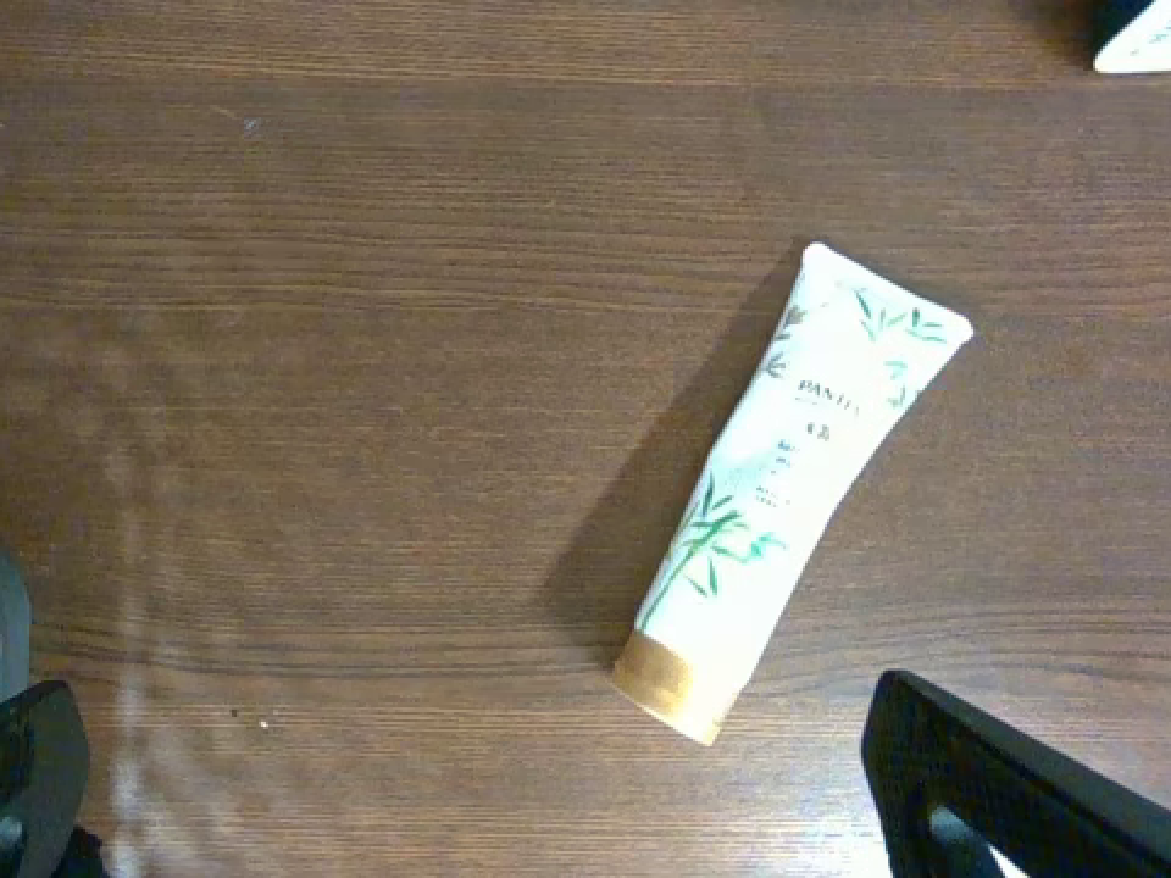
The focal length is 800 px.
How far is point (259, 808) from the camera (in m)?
0.350
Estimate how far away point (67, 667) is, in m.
0.351
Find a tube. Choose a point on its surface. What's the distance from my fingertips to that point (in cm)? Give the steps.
Where the fingertips would meet: pixel (473, 721), depth ~ 9.5 cm
Tube: pixel (864, 340), depth ~ 33.4 cm
Forward = object depth - fingertip depth = 33.4 - 9.5 = 23.9 cm
Right of the fingertips ~ 16.3 cm
Down from the fingertips ~ -7.7 cm
Straight-line distance = sqrt(forward**2 + right**2 + down**2) = sqrt(23.9**2 + 16.3**2 + (-7.7)**2) = 29.9 cm
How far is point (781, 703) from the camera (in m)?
0.352
